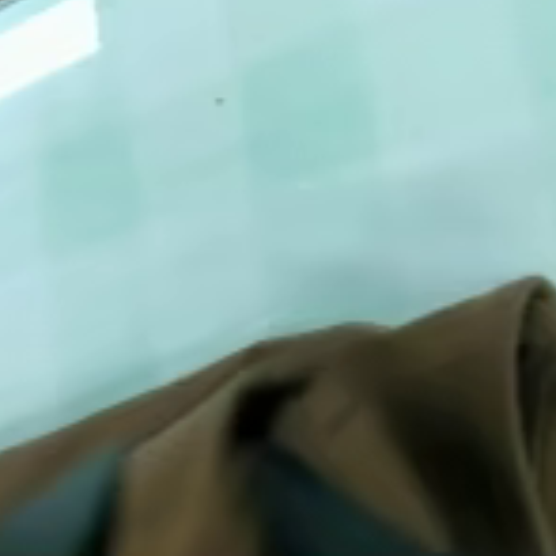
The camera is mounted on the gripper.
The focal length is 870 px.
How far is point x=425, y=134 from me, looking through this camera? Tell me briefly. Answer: 23.3 centimeters.
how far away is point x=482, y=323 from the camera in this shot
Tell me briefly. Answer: Maybe 20.9 centimeters.
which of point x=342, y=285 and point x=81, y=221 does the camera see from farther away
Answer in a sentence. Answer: Point x=81, y=221, it's more distant.
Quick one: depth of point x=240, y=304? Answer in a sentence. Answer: I'd say 25.2 centimeters.
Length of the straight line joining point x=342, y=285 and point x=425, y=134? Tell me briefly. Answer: Estimated: 4.5 centimeters.
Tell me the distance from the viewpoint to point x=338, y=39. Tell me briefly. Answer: Roughly 24.8 centimeters.
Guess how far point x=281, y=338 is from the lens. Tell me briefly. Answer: Depth: 24.2 centimeters.
